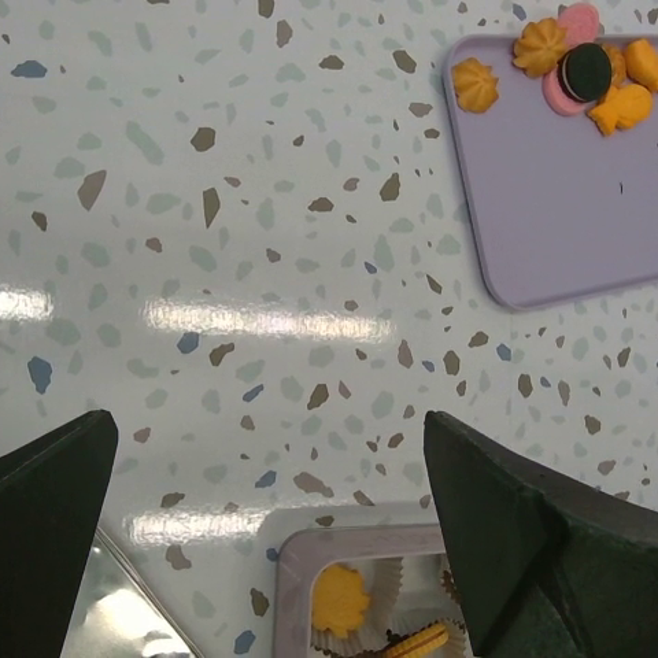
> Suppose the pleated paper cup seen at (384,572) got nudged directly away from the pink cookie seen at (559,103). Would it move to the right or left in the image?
left
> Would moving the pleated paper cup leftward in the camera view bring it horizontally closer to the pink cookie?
no
